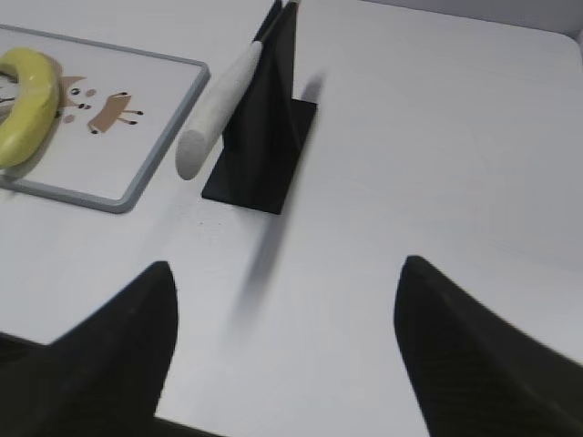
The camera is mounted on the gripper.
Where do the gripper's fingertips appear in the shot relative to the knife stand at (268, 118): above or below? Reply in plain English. In the shot, the gripper's fingertips are below the knife stand at (268, 118).
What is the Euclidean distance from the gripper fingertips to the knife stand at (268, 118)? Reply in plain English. The straight-line distance between the gripper tips and the knife stand at (268, 118) is 29.6 cm.
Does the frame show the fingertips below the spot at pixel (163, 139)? Yes.
